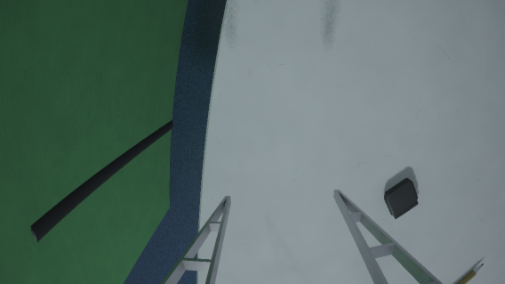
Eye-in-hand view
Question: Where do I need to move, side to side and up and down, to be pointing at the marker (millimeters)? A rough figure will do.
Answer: Right: 351 millimetres and down: 250 millimetres.

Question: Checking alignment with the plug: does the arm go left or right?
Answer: Right.

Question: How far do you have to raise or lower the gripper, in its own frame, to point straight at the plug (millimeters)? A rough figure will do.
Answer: Down: 38 millimetres.

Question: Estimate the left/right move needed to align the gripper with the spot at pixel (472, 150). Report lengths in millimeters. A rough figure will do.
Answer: Right: 224 millimetres.

